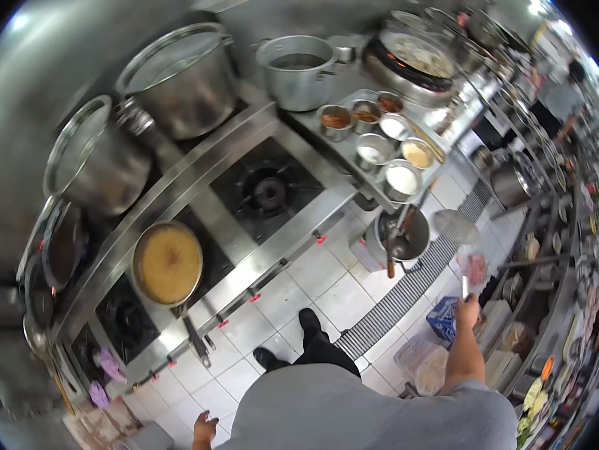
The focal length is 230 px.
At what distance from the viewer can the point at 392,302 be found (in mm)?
1455

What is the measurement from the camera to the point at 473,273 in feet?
4.609

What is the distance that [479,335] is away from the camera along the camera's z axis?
1.021 meters

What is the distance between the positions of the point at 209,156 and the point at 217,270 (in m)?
0.446

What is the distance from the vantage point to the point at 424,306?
56.43 inches

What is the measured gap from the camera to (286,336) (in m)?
1.378

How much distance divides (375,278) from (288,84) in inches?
51.27

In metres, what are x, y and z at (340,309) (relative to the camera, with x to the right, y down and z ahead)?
(0.271, 0.544, 1.414)

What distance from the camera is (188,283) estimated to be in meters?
0.651

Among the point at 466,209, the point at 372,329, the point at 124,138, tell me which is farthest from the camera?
the point at 466,209

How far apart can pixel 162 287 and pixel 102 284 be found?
42.1cm

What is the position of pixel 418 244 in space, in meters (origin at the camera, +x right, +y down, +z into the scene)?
(0.552, 0.082, 0.965)

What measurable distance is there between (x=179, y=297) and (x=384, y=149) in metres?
0.835

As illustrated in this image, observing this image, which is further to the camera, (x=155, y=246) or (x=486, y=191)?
(x=486, y=191)

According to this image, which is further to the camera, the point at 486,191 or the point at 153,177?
the point at 486,191

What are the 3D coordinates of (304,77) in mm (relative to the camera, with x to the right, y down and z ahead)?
(22, -501, 665)

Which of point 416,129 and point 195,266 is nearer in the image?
point 195,266

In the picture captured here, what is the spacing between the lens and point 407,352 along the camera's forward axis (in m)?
1.200

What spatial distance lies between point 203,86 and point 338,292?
1343mm

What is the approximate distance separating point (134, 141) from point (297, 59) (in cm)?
69.6

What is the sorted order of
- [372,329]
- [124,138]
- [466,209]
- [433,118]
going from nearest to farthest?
[124,138], [433,118], [372,329], [466,209]

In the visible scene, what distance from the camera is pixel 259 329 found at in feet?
4.678

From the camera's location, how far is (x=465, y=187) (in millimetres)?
1704
